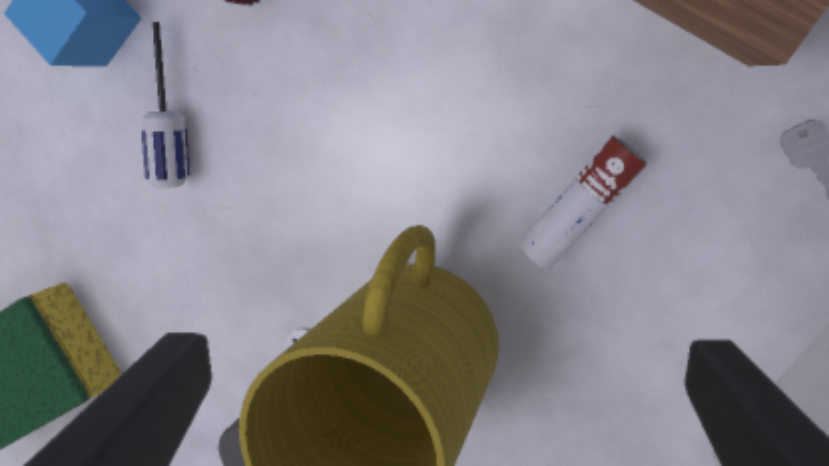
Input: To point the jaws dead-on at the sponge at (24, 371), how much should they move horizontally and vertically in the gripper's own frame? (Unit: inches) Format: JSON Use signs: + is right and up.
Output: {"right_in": -10.4, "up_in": -6.7}
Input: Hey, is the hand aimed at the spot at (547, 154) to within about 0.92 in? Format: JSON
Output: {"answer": false}
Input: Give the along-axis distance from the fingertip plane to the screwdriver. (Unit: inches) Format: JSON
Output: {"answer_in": 9.6}
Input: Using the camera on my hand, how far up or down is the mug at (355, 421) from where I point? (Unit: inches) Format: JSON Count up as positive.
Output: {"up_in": -6.3}
